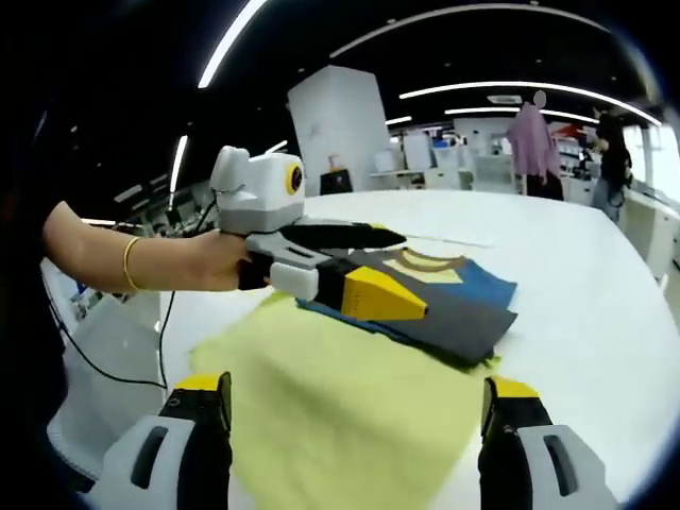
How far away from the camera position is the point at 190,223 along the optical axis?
12.896 feet

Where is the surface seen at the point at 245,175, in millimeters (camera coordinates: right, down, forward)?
(-83, -77, 150)

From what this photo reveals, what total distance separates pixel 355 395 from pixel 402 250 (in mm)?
314

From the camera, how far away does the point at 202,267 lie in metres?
0.166

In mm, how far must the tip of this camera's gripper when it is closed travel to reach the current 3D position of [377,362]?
101

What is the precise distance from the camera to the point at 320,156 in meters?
2.934

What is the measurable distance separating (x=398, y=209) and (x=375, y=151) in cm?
273.6

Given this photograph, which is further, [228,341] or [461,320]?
[228,341]

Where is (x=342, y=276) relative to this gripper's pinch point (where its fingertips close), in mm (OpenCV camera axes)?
(-17, -54, 0)

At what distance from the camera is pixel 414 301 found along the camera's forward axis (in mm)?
125

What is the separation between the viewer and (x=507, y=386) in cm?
7.6

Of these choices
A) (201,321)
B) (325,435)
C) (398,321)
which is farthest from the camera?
(201,321)

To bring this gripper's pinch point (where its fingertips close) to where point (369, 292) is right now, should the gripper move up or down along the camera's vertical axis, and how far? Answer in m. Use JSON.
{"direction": "up", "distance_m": 0.045}

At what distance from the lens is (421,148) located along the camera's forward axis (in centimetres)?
213.2

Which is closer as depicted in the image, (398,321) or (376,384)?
(376,384)

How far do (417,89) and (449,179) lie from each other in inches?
135.56

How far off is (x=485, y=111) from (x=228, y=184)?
673.1 cm

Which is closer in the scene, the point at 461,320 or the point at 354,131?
the point at 461,320

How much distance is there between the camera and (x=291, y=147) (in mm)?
3326

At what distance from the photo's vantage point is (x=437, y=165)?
2181mm

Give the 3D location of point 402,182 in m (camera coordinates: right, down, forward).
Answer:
(0.739, -1.367, 3.106)

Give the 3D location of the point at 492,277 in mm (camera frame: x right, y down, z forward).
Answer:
(212, 6, 296)

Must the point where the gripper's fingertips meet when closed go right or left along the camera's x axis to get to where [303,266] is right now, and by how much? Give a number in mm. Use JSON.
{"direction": "left", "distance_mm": 40}

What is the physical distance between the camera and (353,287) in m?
0.128

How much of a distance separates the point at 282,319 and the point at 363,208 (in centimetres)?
66.6

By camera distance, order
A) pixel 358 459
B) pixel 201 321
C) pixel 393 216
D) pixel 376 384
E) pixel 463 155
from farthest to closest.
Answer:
pixel 463 155
pixel 393 216
pixel 201 321
pixel 376 384
pixel 358 459

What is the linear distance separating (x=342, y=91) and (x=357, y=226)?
327.1 cm
